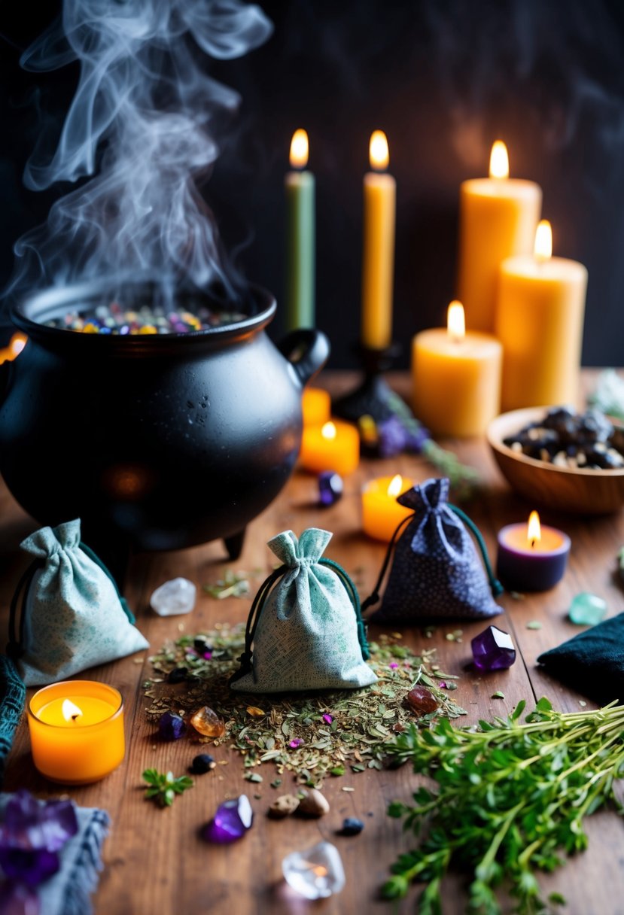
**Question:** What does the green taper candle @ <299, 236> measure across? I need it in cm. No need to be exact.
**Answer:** 2 cm

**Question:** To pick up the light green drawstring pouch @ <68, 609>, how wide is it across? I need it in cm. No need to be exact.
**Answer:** 9 cm

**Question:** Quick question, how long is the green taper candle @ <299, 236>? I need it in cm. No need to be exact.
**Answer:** 16 cm

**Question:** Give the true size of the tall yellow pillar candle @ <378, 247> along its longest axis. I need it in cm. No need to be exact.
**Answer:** 18 cm

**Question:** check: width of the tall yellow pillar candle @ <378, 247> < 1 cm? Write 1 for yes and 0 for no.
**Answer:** 0

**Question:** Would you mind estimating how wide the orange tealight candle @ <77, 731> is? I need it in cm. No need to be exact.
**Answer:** 5 cm

